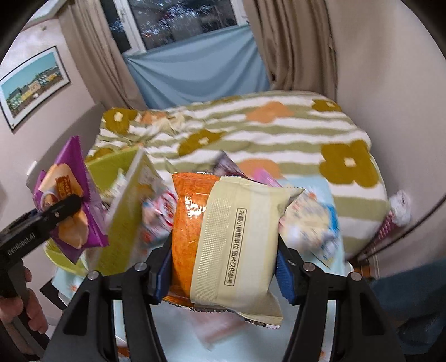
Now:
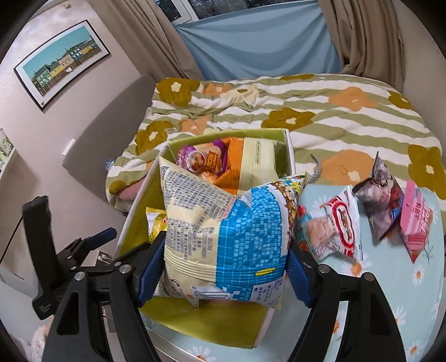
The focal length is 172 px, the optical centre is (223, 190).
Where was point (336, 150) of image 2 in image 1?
[236, 160]
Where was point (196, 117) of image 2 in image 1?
[134, 144]
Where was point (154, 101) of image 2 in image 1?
[101, 129]
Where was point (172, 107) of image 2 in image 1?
[115, 135]
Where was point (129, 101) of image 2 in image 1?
[82, 129]
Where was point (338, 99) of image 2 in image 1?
[254, 115]
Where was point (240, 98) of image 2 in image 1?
[167, 125]
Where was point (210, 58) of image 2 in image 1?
[153, 87]
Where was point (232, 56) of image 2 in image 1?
[171, 85]
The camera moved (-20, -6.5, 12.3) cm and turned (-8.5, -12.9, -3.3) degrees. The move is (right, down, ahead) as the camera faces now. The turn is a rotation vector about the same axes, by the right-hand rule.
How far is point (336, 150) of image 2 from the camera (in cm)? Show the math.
Same point in image 1: (236, 160)
Lens distortion: too large to triangulate
Estimated depth: about 51.9 cm
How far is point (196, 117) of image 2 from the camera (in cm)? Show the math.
Same point in image 1: (134, 144)
Lens distortion: too large to triangulate
Estimated depth: about 100.9 cm
